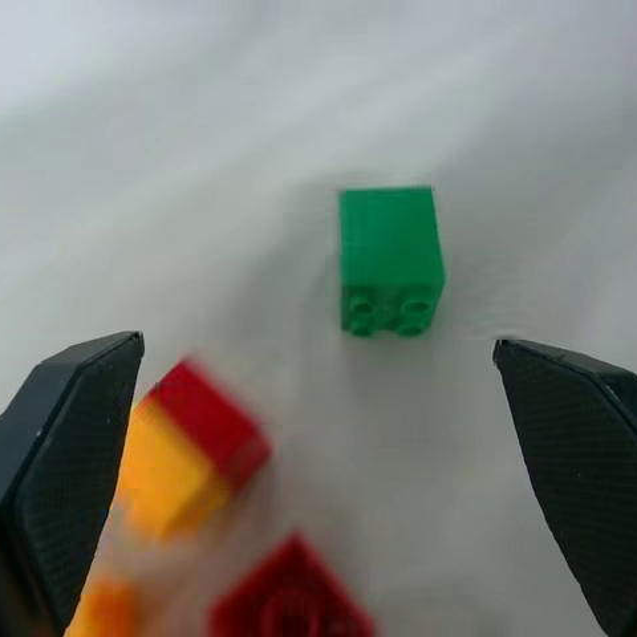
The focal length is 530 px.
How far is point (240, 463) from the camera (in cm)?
15.0
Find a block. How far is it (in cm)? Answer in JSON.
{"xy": [389, 256], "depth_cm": 16.8}
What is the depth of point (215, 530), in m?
0.16
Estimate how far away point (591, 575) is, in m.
0.07
